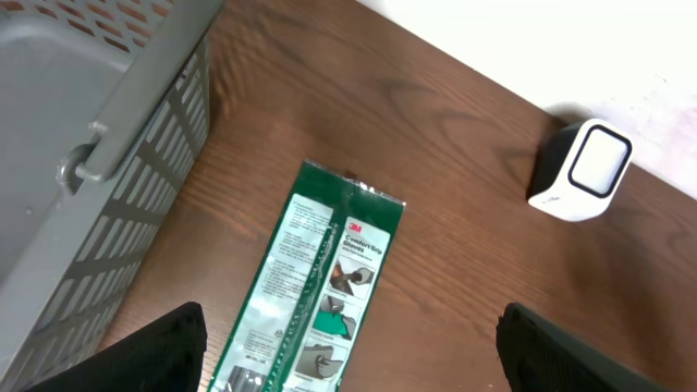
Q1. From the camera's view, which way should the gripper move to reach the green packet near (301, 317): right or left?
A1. Left.

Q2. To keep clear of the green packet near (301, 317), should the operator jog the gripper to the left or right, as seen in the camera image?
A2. Right.

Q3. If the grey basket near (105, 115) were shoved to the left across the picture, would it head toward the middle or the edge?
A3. The edge.

